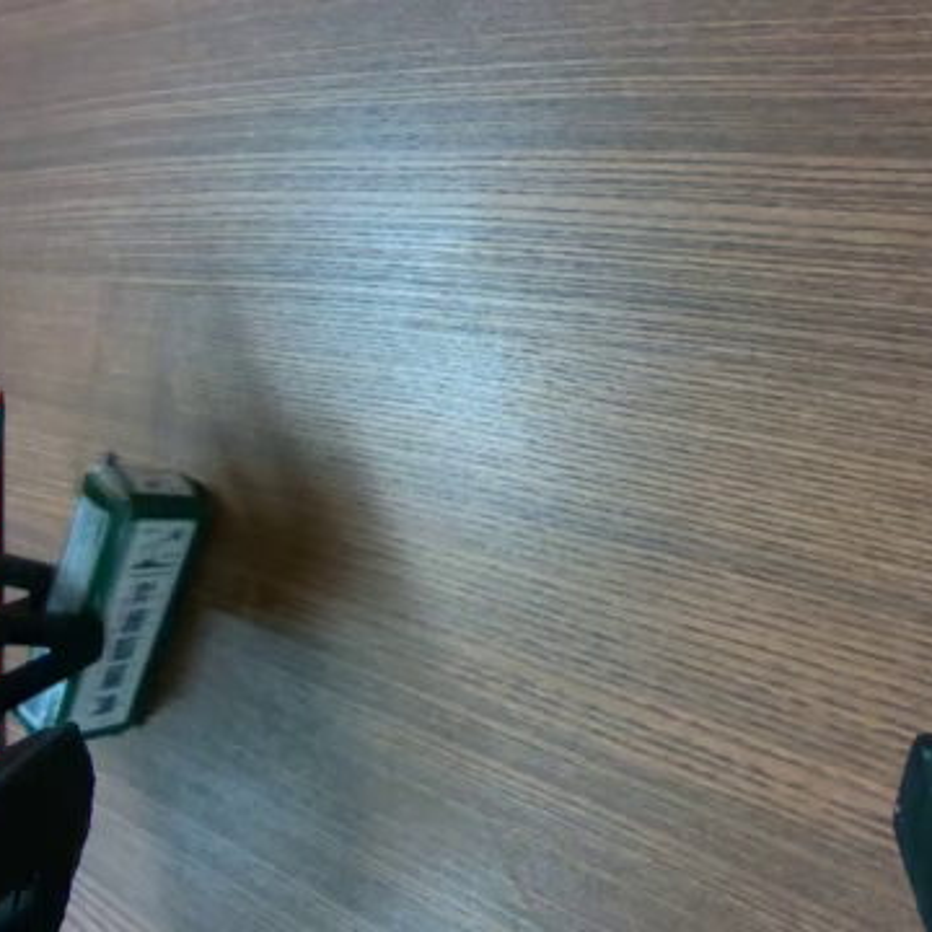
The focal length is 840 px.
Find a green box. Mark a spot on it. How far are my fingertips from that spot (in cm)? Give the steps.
Where the fingertips would meet: at (492, 772), depth ~ 9.5 cm
Green box: at (135, 521), depth ~ 26.5 cm
Forward = object depth - fingertip depth = 26.5 - 9.5 = 17.0 cm
Right of the fingertips ~ -11.3 cm
Down from the fingertips ~ -1.7 cm
Total distance = sqrt(forward**2 + right**2 + down**2) = sqrt(17.0**2 + (-11.3)**2 + (-1.7)**2) = 20.5 cm
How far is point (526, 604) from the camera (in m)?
0.231
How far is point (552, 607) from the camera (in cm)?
22.7
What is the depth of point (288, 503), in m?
0.272
